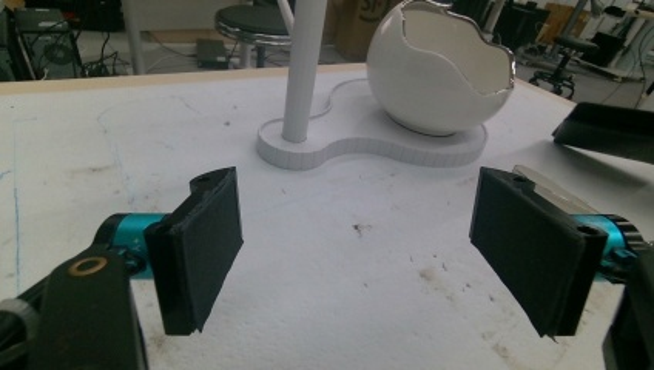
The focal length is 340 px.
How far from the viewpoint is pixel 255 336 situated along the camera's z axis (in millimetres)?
152

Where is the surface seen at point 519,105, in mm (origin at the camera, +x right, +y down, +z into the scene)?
(274, -114, 477)

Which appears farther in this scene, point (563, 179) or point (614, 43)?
point (614, 43)

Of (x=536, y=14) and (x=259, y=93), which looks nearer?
(x=259, y=93)

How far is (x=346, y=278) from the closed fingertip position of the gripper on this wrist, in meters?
0.085

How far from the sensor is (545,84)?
2.819 metres

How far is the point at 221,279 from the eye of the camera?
0.285 feet

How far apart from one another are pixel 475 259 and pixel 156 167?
224 mm

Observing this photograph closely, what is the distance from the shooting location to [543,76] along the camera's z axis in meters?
2.852

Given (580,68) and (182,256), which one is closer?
(182,256)

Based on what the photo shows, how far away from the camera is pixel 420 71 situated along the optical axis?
0.855ft

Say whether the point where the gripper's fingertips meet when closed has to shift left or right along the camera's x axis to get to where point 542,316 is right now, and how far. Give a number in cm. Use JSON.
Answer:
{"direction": "right", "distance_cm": 3.9}

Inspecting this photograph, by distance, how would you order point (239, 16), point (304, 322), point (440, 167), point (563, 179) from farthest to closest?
point (239, 16) → point (563, 179) → point (440, 167) → point (304, 322)

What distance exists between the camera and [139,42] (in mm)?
1512

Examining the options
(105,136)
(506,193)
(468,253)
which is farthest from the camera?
(105,136)

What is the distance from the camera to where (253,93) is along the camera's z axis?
35.6 centimetres

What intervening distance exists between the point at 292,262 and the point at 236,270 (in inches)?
1.19

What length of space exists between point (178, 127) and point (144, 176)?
0.227 ft

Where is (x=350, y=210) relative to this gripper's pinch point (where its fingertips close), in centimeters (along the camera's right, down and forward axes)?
(0.7, 1.0, 11.9)

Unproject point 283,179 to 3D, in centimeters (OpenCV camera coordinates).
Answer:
(-3.3, -0.4, 24.7)

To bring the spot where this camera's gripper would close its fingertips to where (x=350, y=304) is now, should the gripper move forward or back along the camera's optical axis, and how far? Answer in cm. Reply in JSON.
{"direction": "forward", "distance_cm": 6.0}

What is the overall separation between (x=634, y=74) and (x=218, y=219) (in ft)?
15.333

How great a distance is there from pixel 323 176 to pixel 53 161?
183 mm

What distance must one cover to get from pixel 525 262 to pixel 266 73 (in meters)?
0.381

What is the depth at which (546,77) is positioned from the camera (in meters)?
2.838

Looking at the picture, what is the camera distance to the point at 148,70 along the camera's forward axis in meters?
1.843

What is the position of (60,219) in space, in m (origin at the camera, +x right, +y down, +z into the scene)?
(-0.148, 0.019, 0.184)
